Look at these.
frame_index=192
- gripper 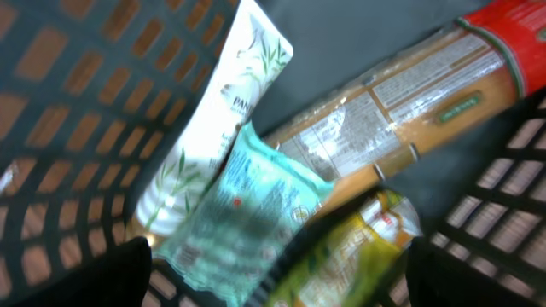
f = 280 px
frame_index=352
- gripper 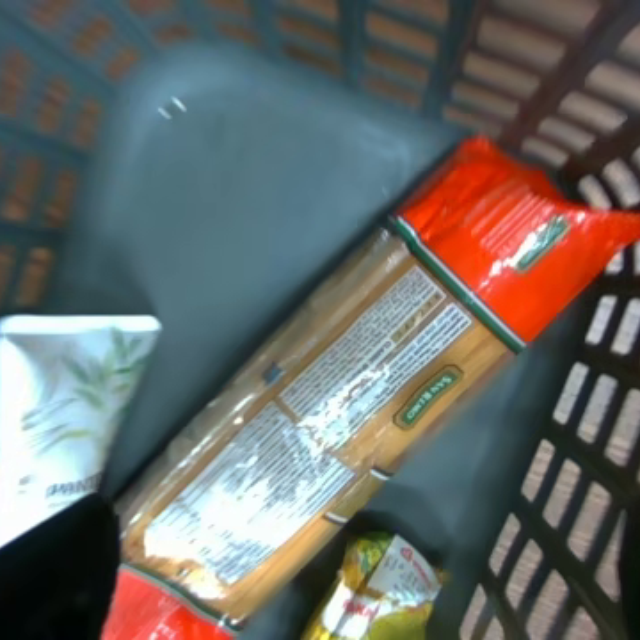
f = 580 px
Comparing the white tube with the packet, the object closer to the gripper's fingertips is the packet.
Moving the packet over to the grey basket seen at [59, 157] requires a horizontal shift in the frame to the left.
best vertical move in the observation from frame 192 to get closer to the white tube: up
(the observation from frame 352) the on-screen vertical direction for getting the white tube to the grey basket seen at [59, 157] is up
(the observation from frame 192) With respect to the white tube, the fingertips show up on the right side of the frame.
